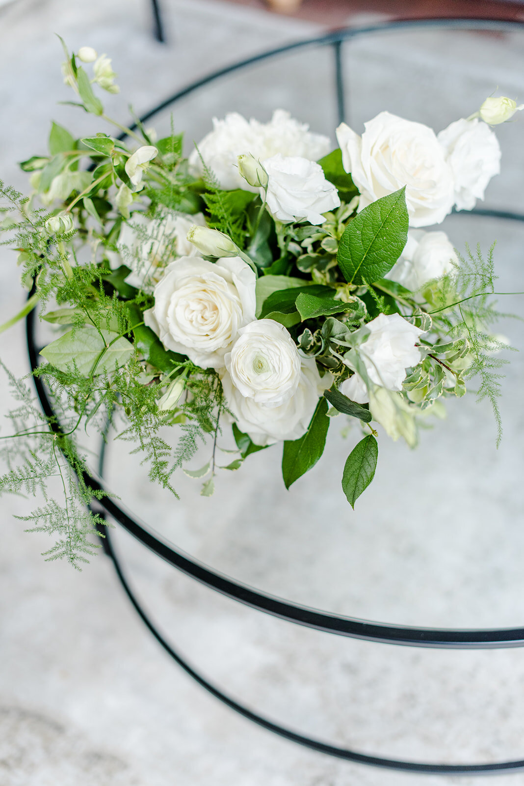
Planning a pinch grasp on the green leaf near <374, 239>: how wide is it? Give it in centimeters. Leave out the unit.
3.8
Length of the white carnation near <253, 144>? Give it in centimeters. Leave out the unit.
10.1
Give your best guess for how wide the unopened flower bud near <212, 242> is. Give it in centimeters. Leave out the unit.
1.7
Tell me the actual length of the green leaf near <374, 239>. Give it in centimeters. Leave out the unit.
6.9
